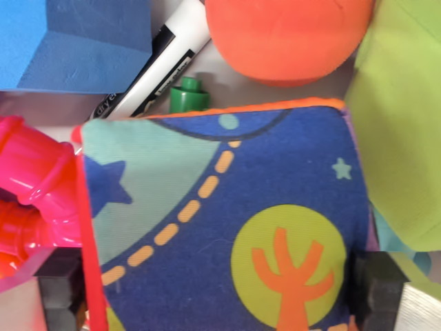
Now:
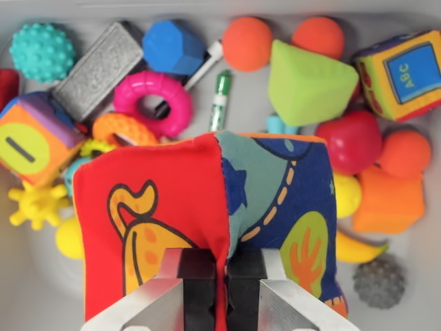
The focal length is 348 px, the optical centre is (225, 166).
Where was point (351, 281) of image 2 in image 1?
out of view
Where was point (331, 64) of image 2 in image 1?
out of view
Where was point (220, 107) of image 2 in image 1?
hidden
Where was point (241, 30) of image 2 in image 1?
out of view
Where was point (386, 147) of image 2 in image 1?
out of view
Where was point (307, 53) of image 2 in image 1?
out of view
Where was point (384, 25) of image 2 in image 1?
out of view
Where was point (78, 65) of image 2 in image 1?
out of view
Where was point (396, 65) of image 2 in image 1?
out of view
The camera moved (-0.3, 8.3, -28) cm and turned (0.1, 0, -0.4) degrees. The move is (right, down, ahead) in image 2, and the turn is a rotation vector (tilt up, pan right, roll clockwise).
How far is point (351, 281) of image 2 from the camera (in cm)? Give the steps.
Match in image 1: out of view, so can't triangulate
Depth ≈ 53.3 cm
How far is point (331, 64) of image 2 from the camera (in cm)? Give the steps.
Match in image 1: out of view, so can't triangulate
Depth ≈ 36.7 cm
